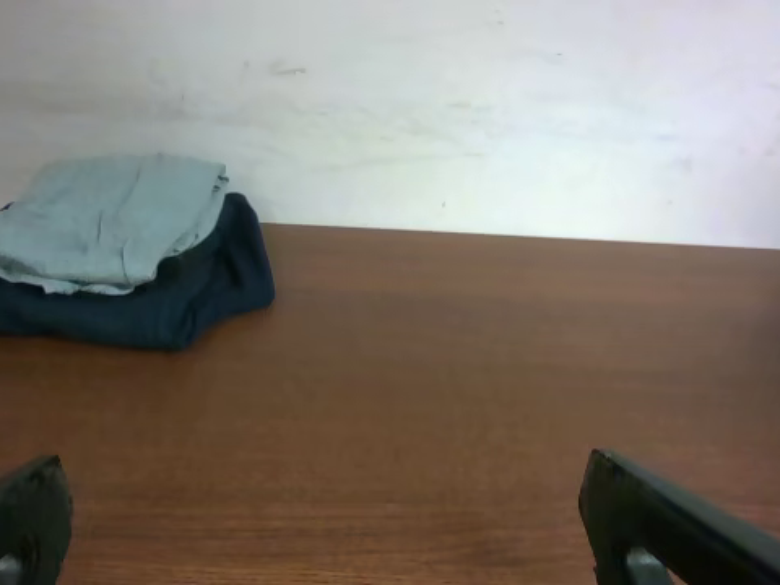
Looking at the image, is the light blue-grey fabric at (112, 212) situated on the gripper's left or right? left
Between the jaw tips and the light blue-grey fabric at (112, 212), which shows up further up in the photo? the light blue-grey fabric at (112, 212)
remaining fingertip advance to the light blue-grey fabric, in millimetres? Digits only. 349
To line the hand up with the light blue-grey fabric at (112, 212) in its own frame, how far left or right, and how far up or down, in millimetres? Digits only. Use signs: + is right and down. -179, 59
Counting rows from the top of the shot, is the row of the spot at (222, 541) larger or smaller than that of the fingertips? larger
